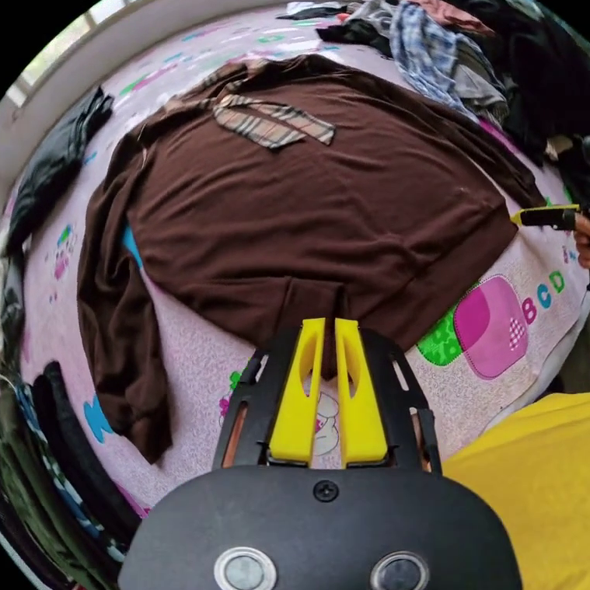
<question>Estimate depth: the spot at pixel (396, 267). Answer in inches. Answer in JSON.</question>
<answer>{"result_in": 9.6}</answer>
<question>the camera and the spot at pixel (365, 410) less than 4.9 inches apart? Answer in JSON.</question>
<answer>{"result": true}</answer>
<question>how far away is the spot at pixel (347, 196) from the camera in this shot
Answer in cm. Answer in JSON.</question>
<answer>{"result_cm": 27.1}</answer>
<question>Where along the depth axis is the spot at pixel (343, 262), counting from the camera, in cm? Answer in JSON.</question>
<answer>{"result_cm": 25.4}</answer>
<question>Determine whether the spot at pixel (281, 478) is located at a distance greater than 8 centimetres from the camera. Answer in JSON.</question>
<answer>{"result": false}</answer>
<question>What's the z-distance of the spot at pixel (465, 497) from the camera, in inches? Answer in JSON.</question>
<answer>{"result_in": 1.1}</answer>
